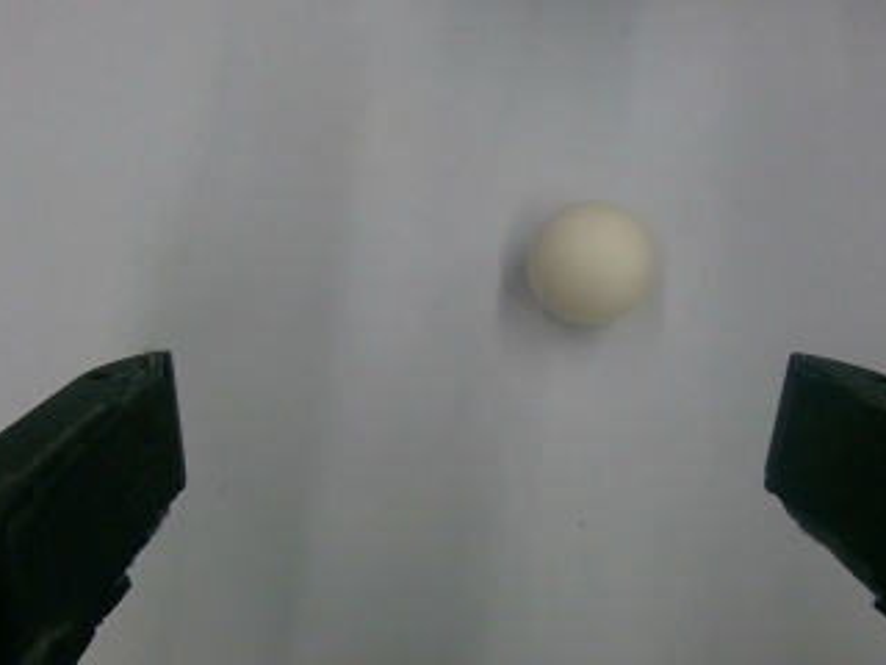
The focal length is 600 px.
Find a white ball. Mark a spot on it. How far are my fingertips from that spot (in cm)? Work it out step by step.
Where the fingertips would meet: pixel (475, 367), depth ≈ 11.2 cm
White ball: pixel (591, 261), depth ≈ 17.9 cm
Forward = object depth − fingertip depth = 17.9 − 11.2 = 6.7 cm
Right of the fingertips ≈ 4.1 cm
Down from the fingertips ≈ -2.7 cm
Distance = √(forward² + right² + down²) = √(6.7² + 4.1² + (-2.7)²) = 8.3 cm
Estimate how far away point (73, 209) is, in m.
0.248
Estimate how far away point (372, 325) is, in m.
0.221
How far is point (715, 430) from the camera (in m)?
0.199
